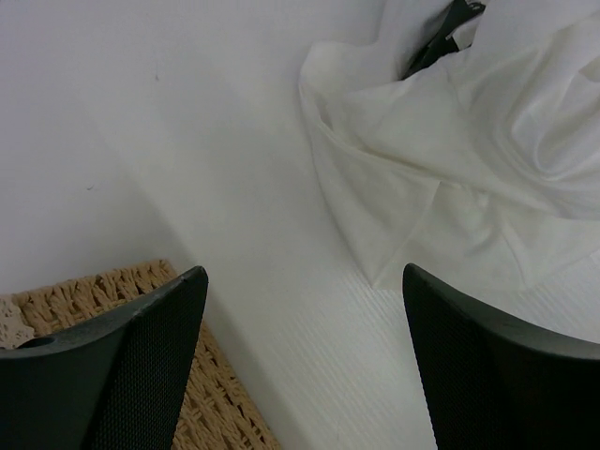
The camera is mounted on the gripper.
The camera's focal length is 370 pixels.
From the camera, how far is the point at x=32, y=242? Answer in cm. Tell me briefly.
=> In camera coordinates, the point at x=32, y=242 has a depth of 39.3 centimetres.
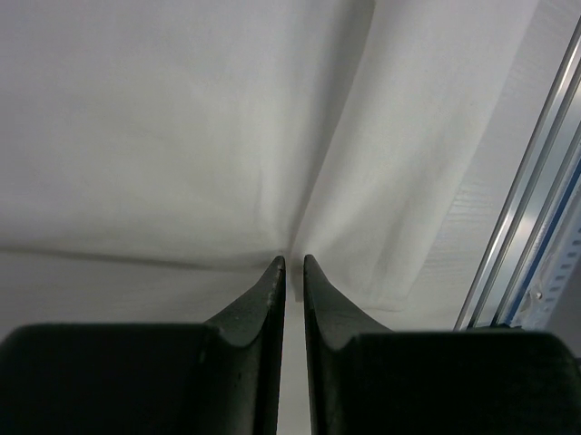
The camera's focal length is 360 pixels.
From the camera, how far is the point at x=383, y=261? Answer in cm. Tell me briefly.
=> In camera coordinates, the point at x=383, y=261 has a depth of 18.5 centimetres.
